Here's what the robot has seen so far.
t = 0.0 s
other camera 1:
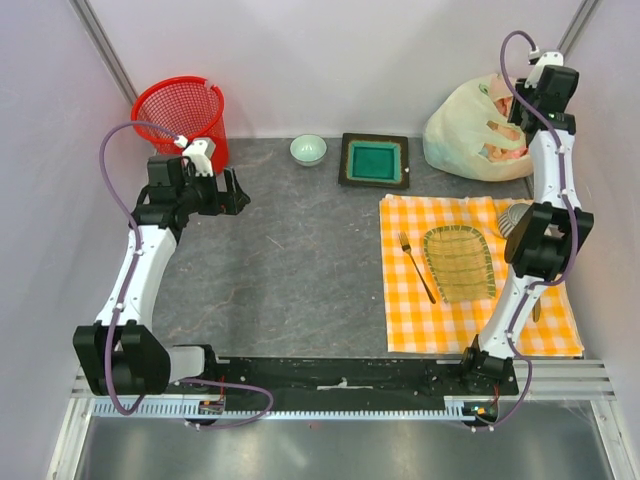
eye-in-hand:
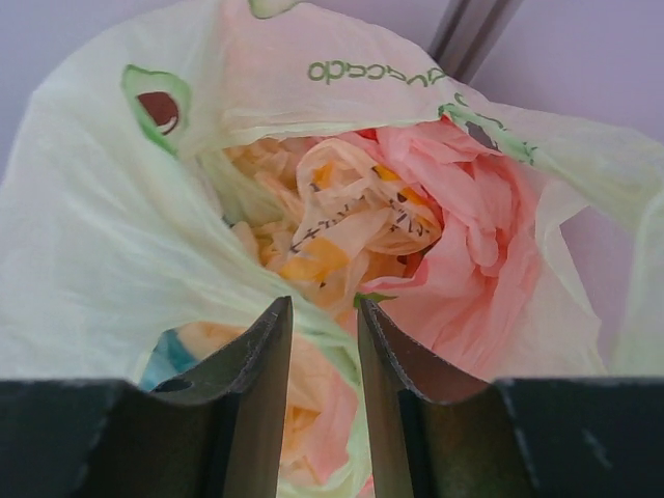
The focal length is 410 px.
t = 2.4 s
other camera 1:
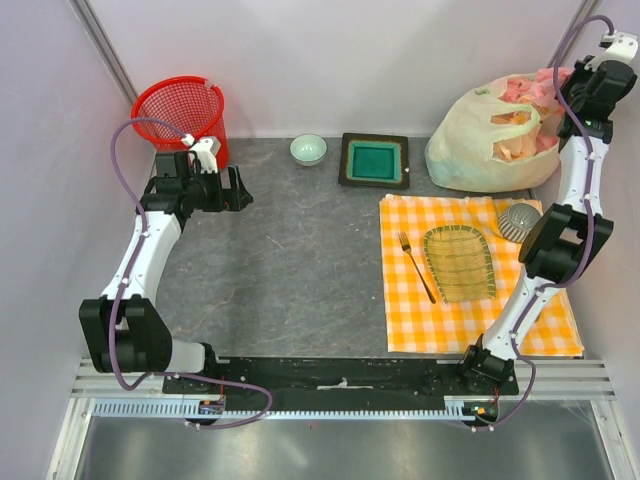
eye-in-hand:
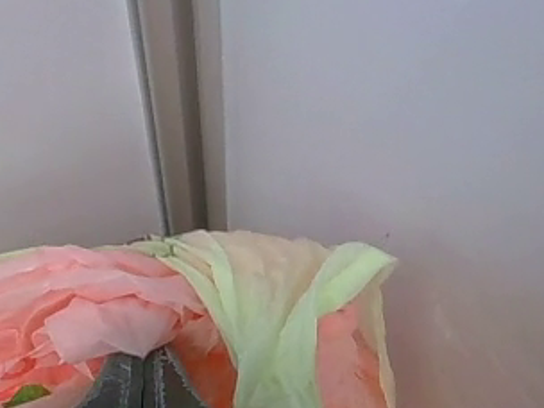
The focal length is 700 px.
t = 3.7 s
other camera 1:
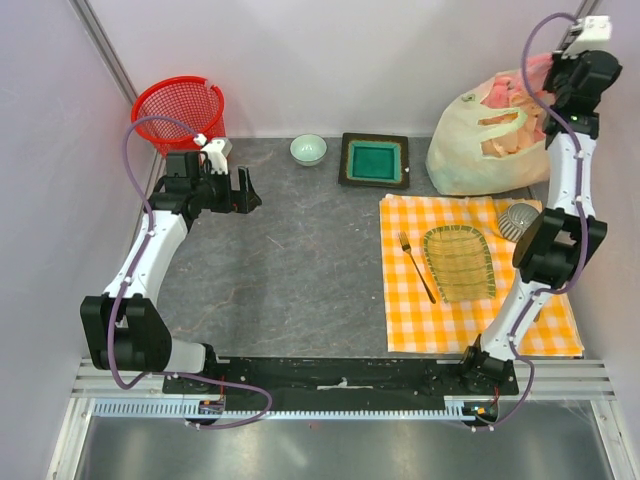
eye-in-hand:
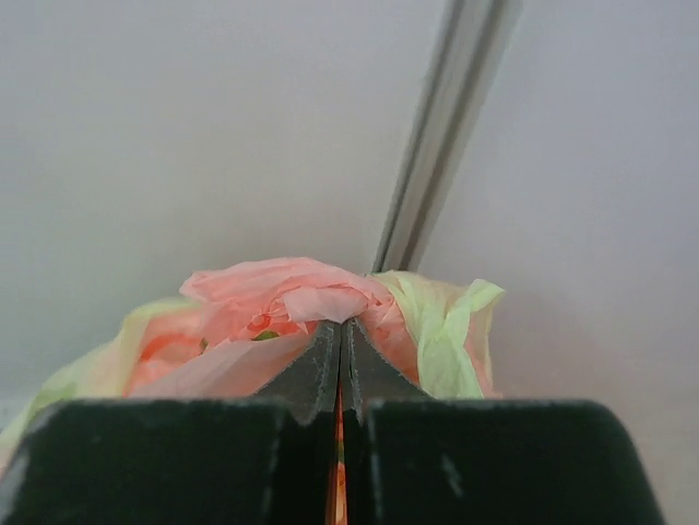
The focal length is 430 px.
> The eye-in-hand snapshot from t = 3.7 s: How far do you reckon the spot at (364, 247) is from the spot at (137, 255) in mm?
188
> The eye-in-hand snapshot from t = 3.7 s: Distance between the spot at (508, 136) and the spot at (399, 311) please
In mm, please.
147
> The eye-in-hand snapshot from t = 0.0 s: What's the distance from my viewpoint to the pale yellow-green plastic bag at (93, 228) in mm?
181
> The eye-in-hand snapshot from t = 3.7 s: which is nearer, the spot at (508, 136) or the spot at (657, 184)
spot at (657, 184)
